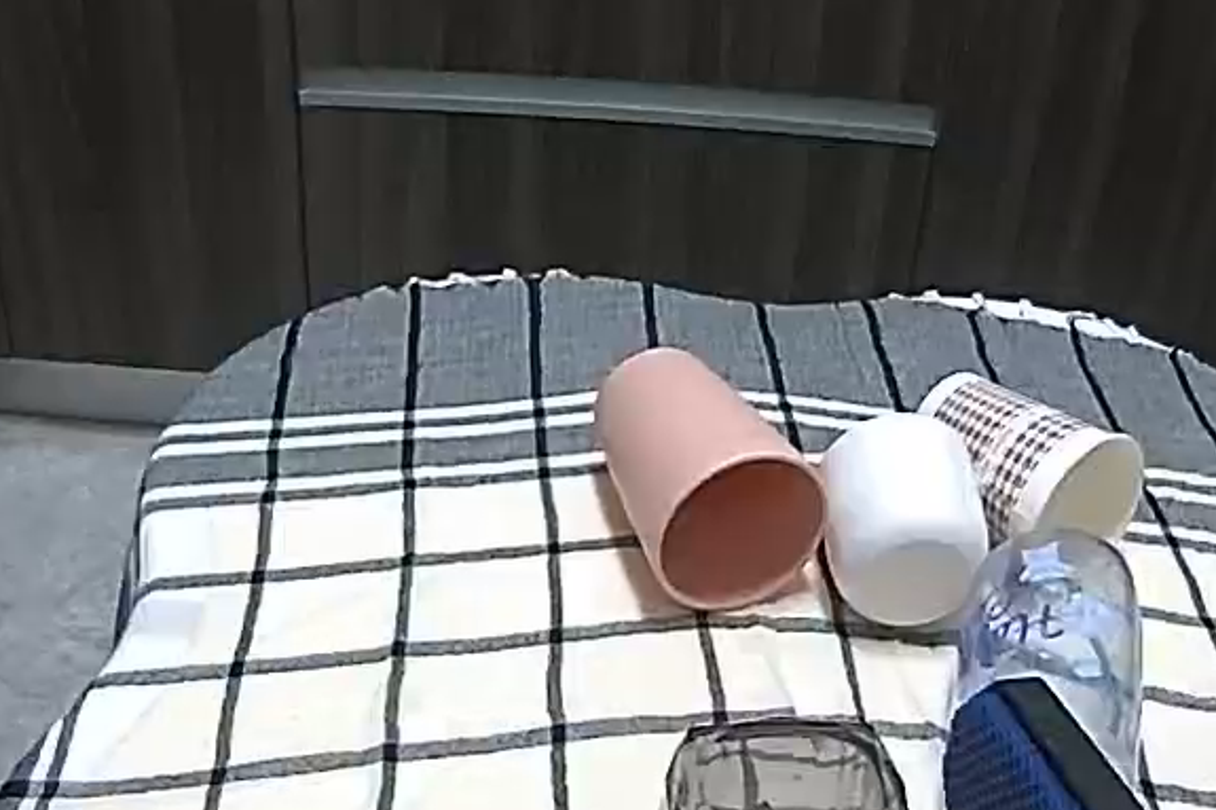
required jaw opening for the pink cup @ 720,495 (inches) = 2.7
the pink cup @ 720,495 long side (inches) = 4.7
